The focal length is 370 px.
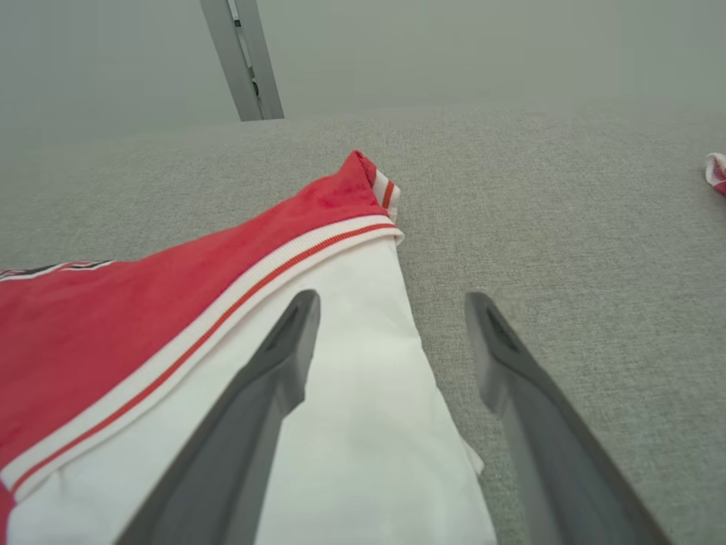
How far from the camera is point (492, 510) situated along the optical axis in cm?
11.8

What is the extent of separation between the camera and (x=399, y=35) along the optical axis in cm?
56.0

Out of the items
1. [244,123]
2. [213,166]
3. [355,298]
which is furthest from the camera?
[244,123]

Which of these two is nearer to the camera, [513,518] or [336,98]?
[513,518]

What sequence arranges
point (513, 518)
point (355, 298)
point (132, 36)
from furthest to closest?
point (132, 36) → point (355, 298) → point (513, 518)

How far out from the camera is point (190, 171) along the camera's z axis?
0.282 metres

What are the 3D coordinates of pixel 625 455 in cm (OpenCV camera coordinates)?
(9.1, 6.4, 12.4)

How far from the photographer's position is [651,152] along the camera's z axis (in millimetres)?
257

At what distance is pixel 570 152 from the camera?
10.27 inches

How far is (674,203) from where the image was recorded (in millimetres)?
212

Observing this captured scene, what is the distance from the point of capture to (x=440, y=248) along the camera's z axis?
19.7cm

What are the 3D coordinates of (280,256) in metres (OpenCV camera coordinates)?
(-0.034, -0.006, 0.156)

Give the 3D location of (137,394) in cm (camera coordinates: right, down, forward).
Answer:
(-8.2, 4.5, 13.8)

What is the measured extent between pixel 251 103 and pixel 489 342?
2.188 feet

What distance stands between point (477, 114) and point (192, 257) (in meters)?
0.268

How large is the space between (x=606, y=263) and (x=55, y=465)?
24.4cm

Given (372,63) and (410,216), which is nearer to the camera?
(410,216)

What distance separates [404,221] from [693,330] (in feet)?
0.477

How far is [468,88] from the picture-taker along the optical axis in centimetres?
61.2

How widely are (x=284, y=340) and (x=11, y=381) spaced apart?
0.137 m

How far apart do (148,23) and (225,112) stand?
6.19 inches

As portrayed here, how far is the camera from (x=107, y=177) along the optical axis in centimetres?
28.9
